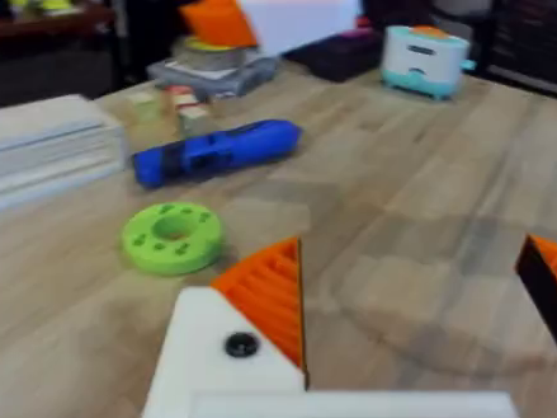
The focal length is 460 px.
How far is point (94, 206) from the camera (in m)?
0.466
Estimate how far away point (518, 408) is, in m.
0.327
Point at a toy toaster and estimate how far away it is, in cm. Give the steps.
Position in the image: (425, 61)
Opposite edges: (383, 48), (462, 71)
Size in the image = sqrt((462 - 383)^2 + (71 - 48)^2) = 82 px
Actual size ≈ 13.6 cm
Depth = focal length * actual size / size in the image = 460 * 13.6 / 82 = 76.3 cm
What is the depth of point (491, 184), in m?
0.576
